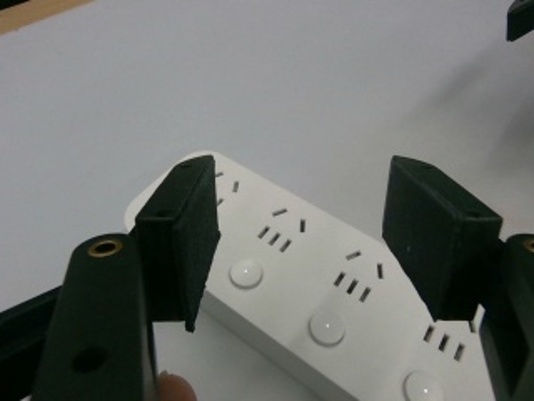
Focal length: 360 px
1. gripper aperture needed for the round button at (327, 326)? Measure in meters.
0.015 m
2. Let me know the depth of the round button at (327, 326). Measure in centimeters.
15.0 cm
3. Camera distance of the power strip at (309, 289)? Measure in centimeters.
16.1 cm
